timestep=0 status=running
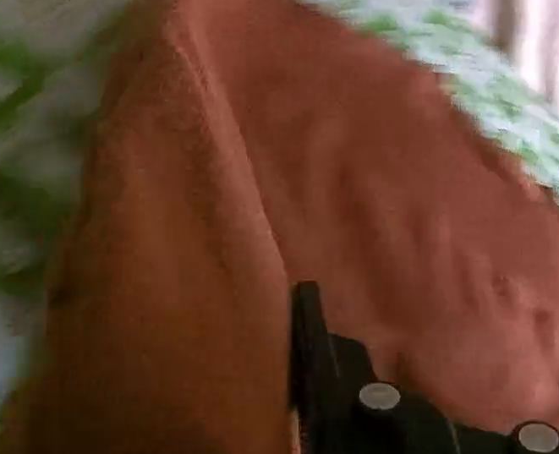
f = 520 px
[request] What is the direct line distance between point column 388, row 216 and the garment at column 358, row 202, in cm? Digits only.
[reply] 1.7
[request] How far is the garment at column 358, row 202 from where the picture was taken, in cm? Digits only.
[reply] 23.1
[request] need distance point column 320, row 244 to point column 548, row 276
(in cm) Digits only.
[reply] 18.7
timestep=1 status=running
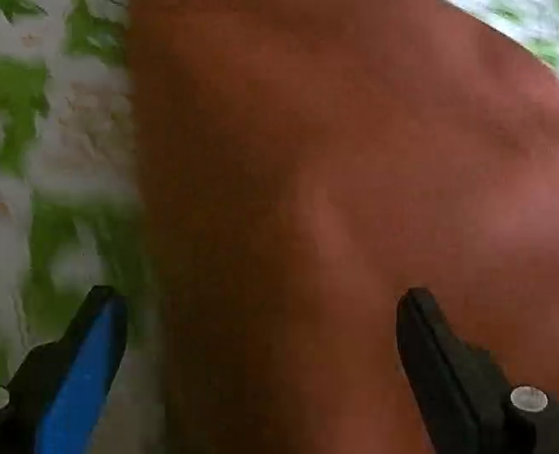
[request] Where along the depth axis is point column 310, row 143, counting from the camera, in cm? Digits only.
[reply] 14.5
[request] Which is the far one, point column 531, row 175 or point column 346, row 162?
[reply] point column 531, row 175
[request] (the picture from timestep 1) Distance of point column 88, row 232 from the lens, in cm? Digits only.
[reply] 14.8
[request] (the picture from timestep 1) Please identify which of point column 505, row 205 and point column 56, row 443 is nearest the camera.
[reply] point column 56, row 443
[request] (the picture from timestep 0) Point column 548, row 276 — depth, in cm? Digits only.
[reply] 30.7
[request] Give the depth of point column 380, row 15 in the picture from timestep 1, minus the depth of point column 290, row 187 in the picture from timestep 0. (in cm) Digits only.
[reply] -3.1
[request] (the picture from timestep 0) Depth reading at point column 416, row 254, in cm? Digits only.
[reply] 23.8
